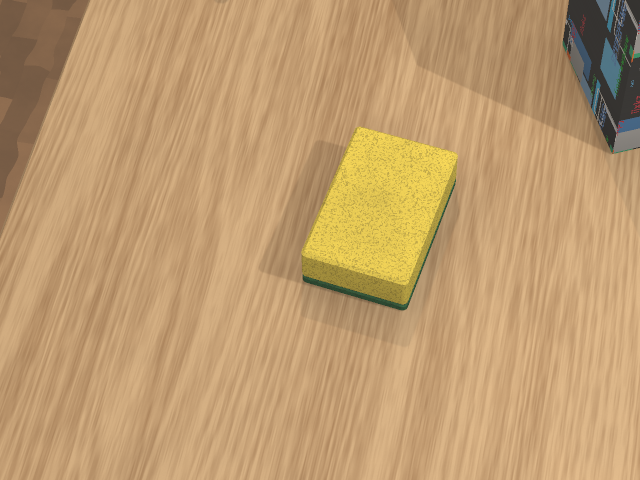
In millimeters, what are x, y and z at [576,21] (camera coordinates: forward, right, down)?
(1087, 165, -141)

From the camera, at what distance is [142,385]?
98.9cm

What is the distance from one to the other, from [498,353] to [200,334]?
0.582ft

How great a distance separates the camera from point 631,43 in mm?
993

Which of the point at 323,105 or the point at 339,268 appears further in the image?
the point at 323,105

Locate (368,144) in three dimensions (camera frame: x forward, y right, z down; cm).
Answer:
(104.6, 3.0, -5.9)

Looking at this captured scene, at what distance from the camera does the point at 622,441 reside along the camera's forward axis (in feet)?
3.16

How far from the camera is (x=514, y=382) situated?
98.5cm

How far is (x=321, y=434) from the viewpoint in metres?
0.97

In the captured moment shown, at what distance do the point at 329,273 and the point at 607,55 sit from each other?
0.22 m

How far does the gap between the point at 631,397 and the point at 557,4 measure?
0.30m

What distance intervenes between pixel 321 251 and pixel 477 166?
0.13 meters

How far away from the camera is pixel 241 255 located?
1.04 metres

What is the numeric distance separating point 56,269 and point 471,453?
0.28 m

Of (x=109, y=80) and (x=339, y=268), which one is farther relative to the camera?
(x=109, y=80)

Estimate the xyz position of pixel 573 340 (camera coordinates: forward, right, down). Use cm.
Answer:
(100.0, 15.0, 6.0)

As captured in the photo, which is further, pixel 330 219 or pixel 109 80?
pixel 109 80

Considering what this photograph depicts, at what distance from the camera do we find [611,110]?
105.8 centimetres

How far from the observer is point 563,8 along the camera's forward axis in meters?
1.15

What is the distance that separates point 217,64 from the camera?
1.12m

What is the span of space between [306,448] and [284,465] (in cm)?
1.6
